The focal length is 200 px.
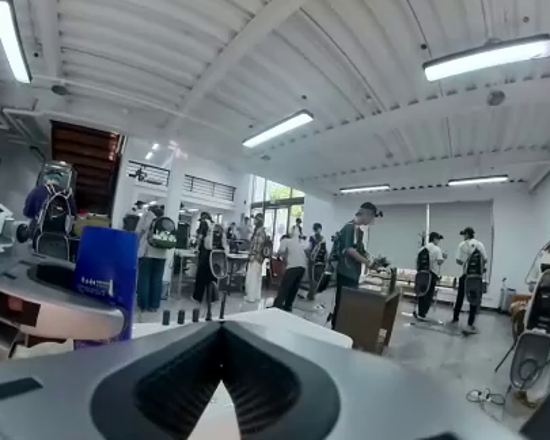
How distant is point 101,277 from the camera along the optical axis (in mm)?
115

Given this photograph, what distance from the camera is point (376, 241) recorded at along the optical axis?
5779 mm

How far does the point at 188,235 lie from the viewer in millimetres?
3721

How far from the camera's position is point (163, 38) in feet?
4.473

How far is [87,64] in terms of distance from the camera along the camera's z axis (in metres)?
1.349

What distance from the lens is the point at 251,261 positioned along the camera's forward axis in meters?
3.754

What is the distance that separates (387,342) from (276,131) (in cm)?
307.8

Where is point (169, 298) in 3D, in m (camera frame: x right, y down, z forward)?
(-1.715, 1.336, 2.969)

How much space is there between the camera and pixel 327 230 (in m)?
5.728

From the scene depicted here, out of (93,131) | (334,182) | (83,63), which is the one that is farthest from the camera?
(334,182)

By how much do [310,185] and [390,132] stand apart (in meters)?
2.550

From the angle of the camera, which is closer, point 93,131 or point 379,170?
point 93,131

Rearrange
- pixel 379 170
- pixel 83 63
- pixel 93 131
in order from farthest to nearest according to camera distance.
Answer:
pixel 379 170 → pixel 93 131 → pixel 83 63

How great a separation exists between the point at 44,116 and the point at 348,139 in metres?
4.931

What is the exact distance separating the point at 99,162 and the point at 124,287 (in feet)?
14.791

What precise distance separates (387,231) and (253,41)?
18.281 ft

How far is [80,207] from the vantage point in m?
3.063

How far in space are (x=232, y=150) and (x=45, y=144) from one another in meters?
4.096

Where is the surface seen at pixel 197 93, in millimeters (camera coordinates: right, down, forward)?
(-826, -1496, 2028)

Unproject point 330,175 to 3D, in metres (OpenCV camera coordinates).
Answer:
(1.434, -1.108, 5.272)

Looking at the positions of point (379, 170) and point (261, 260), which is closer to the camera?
point (261, 260)

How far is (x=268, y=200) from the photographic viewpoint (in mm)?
5771

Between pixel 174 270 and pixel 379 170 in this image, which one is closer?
pixel 174 270
